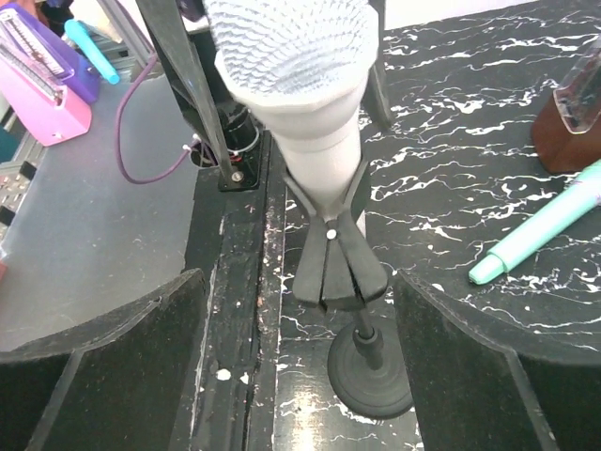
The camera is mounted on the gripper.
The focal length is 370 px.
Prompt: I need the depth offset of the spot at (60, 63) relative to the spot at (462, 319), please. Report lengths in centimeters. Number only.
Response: 67.9

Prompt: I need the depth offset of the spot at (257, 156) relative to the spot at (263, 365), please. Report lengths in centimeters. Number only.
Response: 16.4

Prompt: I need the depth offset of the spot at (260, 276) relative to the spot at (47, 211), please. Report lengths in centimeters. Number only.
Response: -16.4

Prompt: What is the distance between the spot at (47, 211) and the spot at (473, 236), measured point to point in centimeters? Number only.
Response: 72.3

